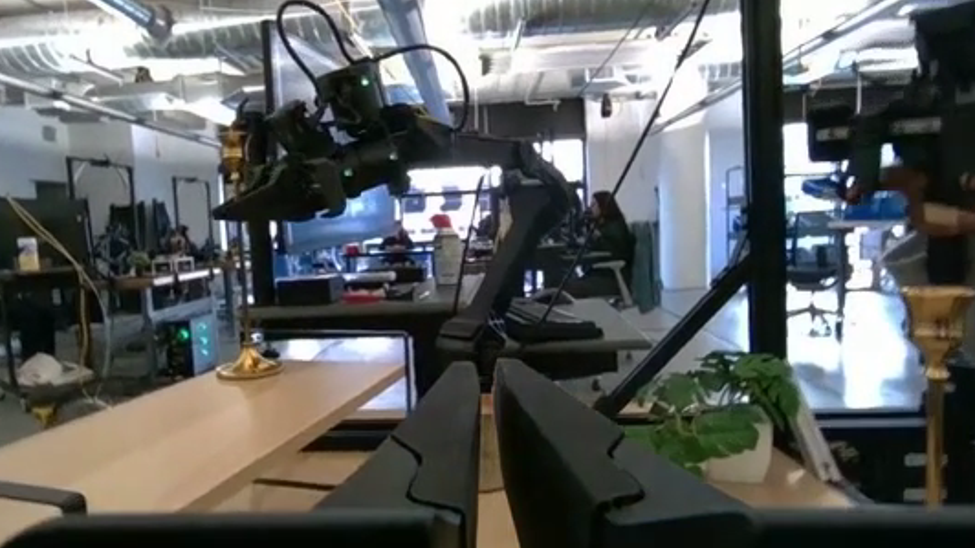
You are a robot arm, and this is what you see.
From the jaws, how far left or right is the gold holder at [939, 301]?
9.6 inches right
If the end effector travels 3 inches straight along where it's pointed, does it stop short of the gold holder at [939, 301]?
yep
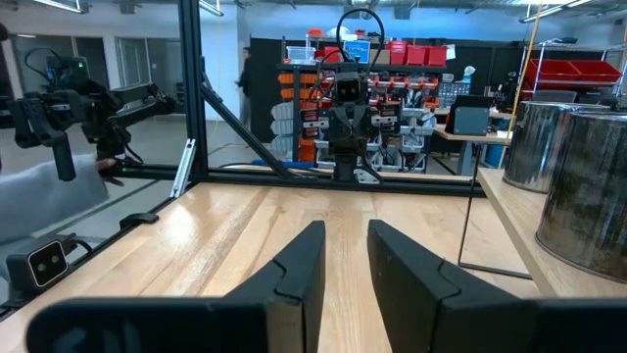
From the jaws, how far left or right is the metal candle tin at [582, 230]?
5.6 inches right
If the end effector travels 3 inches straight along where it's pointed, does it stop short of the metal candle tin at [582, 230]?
nope
